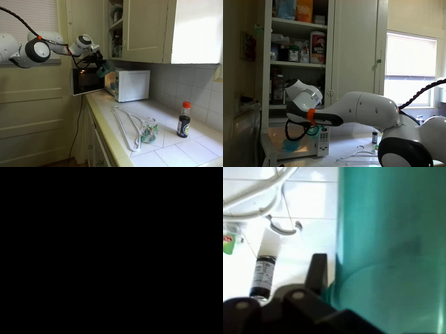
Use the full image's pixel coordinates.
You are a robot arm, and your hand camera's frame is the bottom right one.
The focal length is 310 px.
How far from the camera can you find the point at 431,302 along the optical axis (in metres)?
0.13

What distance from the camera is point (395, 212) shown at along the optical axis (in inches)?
5.03

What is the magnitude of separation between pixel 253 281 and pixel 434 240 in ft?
2.07

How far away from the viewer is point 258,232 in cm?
64.2

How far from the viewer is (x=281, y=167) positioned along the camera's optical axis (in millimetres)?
467

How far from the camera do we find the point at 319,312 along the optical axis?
105 millimetres

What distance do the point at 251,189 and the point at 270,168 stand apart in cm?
6.8

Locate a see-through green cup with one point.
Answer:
(429,218)

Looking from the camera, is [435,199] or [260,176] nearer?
[435,199]

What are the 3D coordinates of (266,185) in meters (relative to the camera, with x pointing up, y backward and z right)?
(0.103, -0.498, -0.106)

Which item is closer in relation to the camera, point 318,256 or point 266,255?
point 318,256

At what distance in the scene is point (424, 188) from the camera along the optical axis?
0.405ft

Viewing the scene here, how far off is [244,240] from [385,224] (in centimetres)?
58.3

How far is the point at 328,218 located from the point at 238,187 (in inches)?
6.56

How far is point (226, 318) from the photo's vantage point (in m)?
0.10

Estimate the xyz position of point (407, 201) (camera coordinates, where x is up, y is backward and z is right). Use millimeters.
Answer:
(20, -126, 30)

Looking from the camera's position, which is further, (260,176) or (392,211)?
(260,176)

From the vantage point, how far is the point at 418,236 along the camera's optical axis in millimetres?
129
